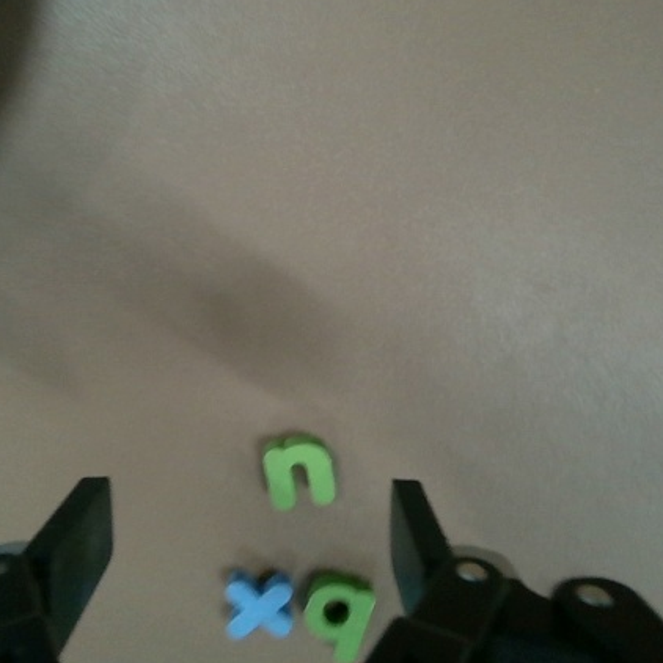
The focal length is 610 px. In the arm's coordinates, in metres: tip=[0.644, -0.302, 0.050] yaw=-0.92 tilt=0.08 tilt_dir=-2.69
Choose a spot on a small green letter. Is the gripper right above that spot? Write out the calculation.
Small green letter: pixel (305, 451)
Going straight down, the gripper lands at: (261, 439)
Error right in the image ≈ 0.016 m
Error up in the image ≈ -0.002 m
Image right, in the arm's axes = (cos(yaw), sin(yaw)) = (cos(-0.92), sin(-0.92)) = (0.606, -0.796)
Image up, in the arm's axes = (-sin(yaw), cos(yaw)) = (0.796, 0.606)
Move = error right × image right + error up × image up = 0.016 × (0.606, -0.796) + (-0.002) × (0.796, 0.606) = (0.008, -0.014) m
Target = tip + move = (0.644, -0.302) + (0.008, -0.014) = (0.652, -0.316) m
Length of the move = √(0.008² + (-0.014)²) = 0.016 m
Lined up (within 0.02 m)? 0.016 < 0.02, so yes
